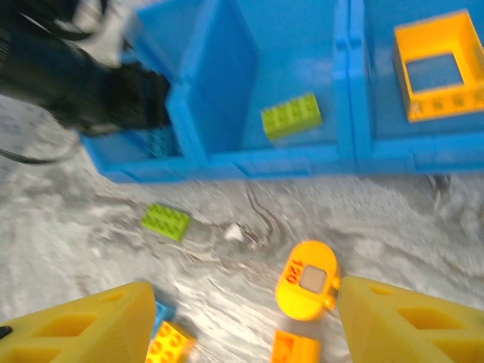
Is my end effector aligned on the lime green brick @ (298,115) inside 4 cm? Write 1 for yes and 0 for no. Answer: 0
What is the forward (approach-axis) distance from the jaw tips to the lime green brick @ (298,115)? Roughly is fine. Answer: Something like 25 cm.
